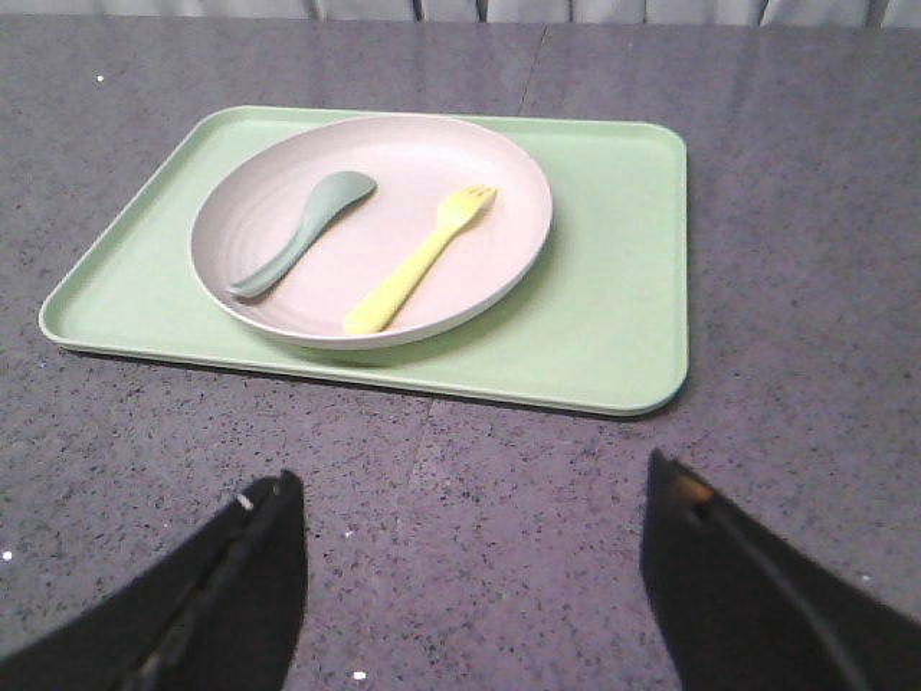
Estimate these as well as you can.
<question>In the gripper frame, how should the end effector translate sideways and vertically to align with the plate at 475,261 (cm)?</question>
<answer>Right: 0.7cm, down: 4.4cm</answer>
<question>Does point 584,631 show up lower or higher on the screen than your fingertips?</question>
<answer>Lower</answer>
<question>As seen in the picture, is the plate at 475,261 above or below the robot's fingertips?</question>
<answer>Above</answer>
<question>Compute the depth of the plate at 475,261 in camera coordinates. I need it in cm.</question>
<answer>44.1cm</answer>
